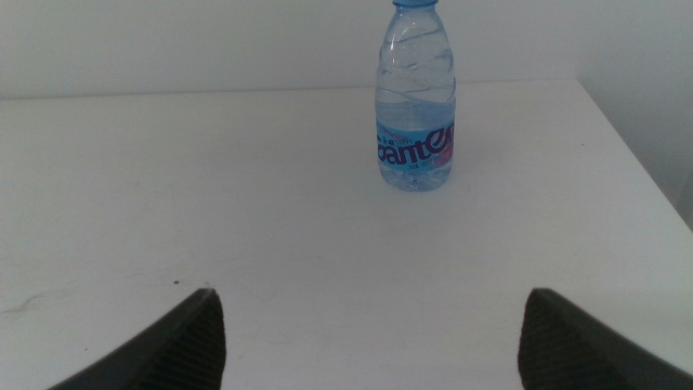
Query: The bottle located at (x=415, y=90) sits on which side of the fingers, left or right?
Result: Right.
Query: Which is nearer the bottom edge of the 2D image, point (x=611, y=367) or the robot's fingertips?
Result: Point (x=611, y=367) is nearer the bottom of the 2D image than the robot's fingertips.
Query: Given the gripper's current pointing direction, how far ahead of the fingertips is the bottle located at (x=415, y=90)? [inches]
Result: The bottle located at (x=415, y=90) is 10.4 in ahead.
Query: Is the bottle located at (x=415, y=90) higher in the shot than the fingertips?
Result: Yes.
